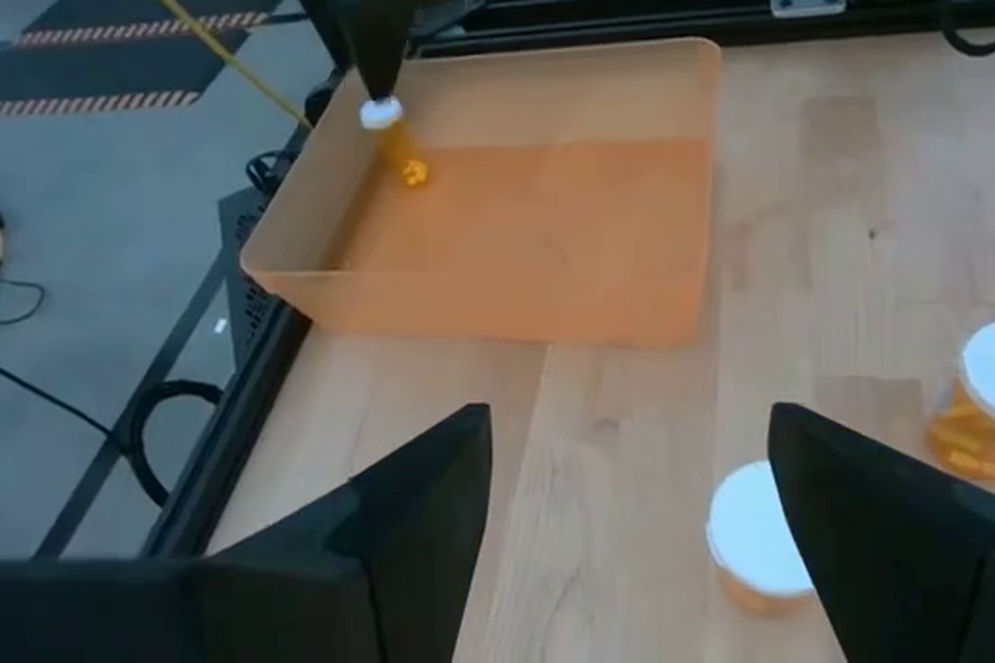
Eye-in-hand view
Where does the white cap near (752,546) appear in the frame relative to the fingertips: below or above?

below

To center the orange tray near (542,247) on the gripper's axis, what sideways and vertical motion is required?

left 3.4 cm; down 3.0 cm

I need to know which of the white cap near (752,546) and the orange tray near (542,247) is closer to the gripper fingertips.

the white cap

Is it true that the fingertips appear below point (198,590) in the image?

no

